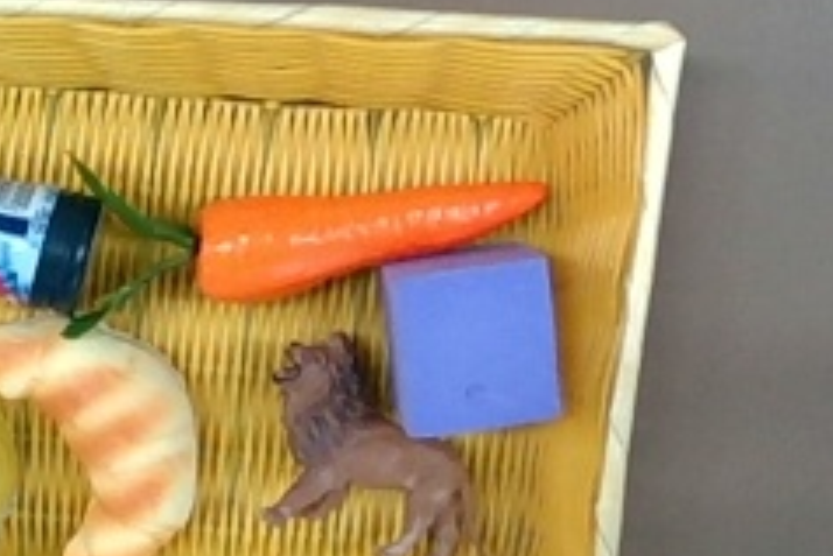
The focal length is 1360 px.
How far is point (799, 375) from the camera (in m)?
0.569
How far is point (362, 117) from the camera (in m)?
0.548
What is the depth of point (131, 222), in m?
0.538
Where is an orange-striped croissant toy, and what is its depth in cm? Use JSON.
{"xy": [113, 435], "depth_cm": 53.4}
